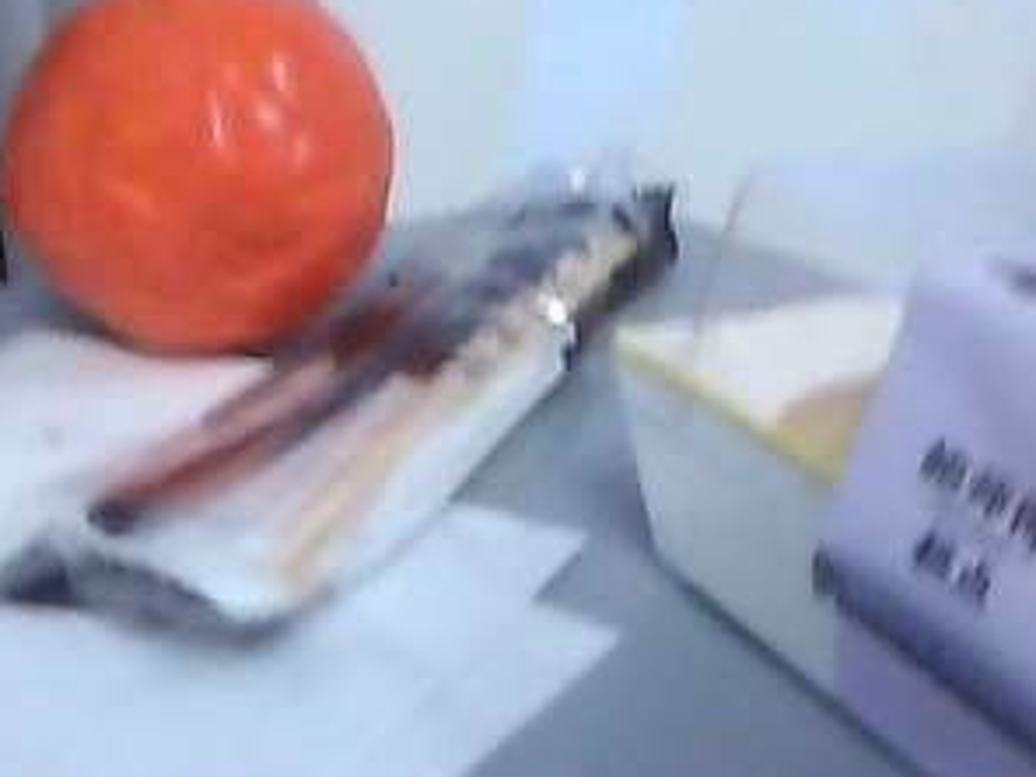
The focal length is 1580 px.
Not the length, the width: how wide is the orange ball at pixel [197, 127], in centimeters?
7.2 cm
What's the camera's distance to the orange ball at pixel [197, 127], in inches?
11.2 in or so.
